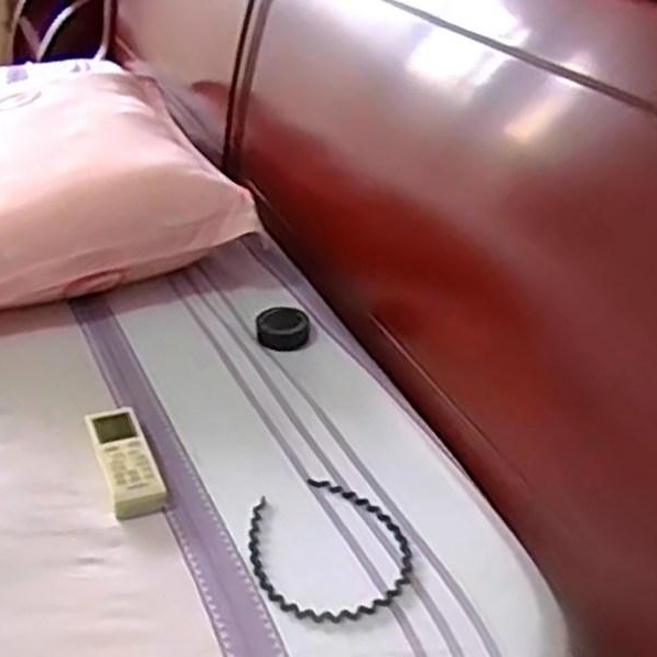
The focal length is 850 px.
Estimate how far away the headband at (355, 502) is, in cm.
66.4
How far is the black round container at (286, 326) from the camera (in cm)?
93.1
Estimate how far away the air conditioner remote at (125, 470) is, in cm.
73.6
